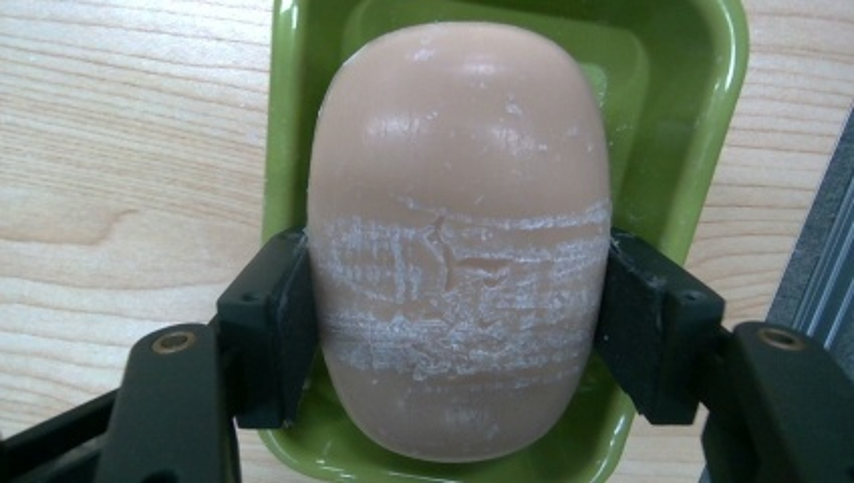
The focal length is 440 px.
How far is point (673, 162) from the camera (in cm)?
9.3
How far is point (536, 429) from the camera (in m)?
0.083
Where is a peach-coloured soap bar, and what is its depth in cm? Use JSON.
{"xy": [458, 230], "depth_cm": 7.0}
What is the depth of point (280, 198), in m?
0.094
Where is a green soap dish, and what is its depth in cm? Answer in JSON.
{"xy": [707, 121], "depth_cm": 8.6}
